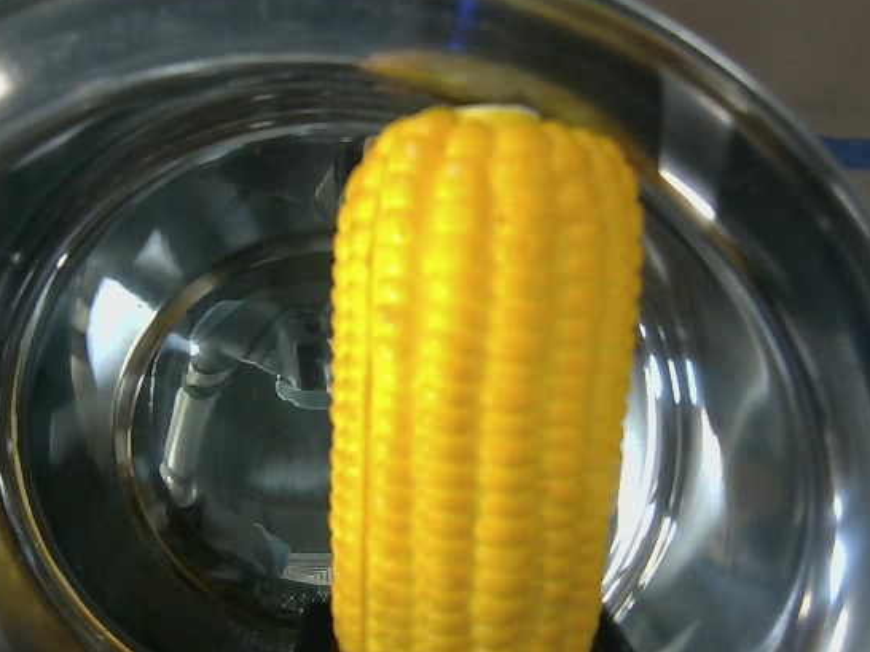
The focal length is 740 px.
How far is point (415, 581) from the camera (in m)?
0.116
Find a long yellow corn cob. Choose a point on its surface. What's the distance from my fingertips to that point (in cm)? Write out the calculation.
Where the fingertips would meet: pixel (451, 642), depth ≈ 16.0 cm
Long yellow corn cob: pixel (488, 254), depth ≈ 9.9 cm
Forward = object depth − fingertip depth = 9.9 − 16.0 = -6.1 cm
Right of the fingertips ≈ 0.0 cm
Down from the fingertips ≈ -7.5 cm
Total distance = √(forward² + right² + down²) = √((-6.1)² + 0.0² + (-7.5)²) = 9.7 cm
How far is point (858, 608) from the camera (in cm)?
15.1
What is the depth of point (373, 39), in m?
0.120
